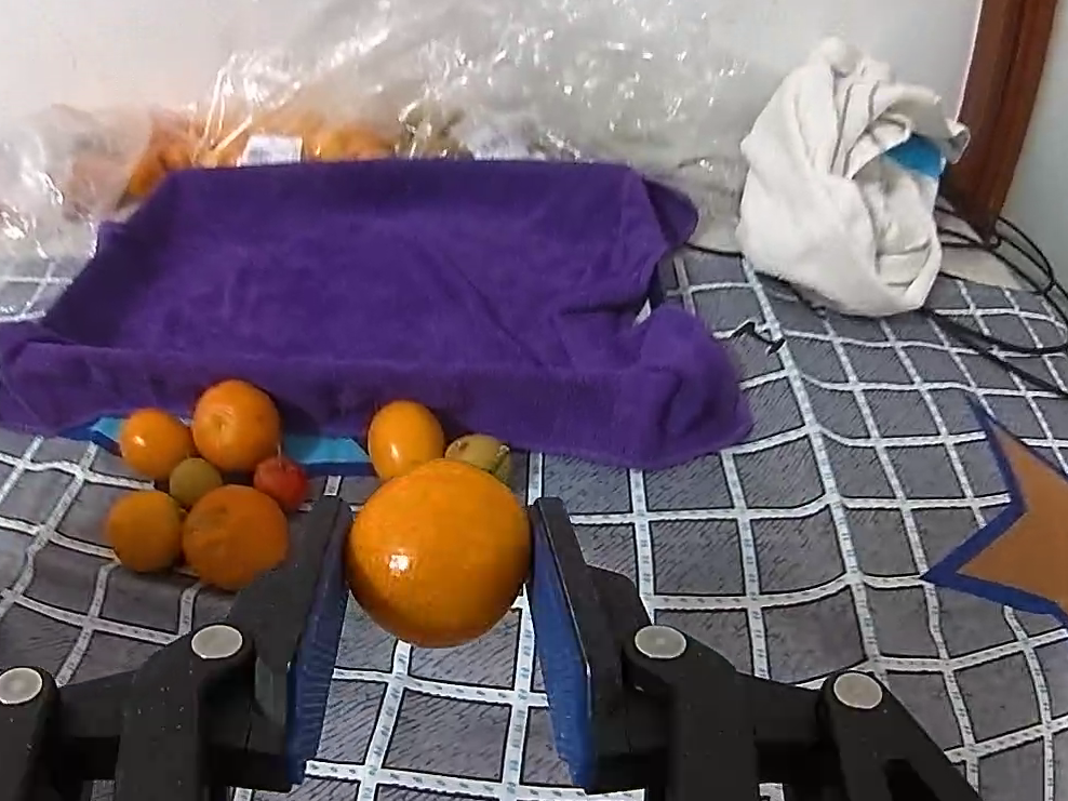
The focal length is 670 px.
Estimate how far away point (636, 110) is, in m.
0.48
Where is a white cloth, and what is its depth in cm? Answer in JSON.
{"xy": [836, 217], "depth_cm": 31.1}
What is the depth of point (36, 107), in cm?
58.0
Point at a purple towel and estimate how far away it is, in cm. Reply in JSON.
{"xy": [481, 291], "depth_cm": 36.9}
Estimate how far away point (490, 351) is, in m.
0.33
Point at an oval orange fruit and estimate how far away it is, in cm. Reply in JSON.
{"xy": [439, 549], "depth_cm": 9.8}
